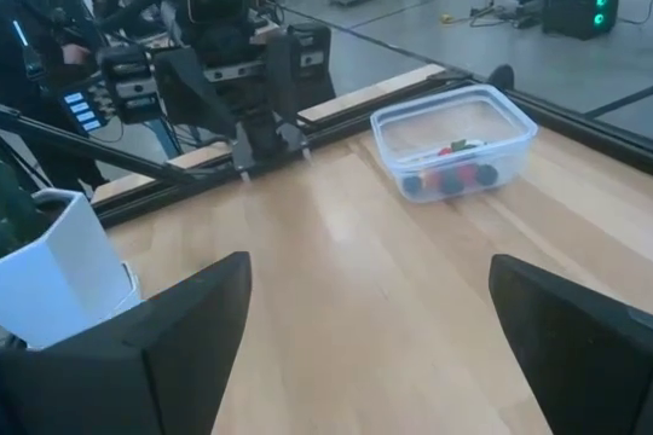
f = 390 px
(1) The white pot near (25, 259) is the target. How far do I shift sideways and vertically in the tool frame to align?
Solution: left by 281 millimetres; down by 99 millimetres
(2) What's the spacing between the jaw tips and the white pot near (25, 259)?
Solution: roughly 363 millimetres
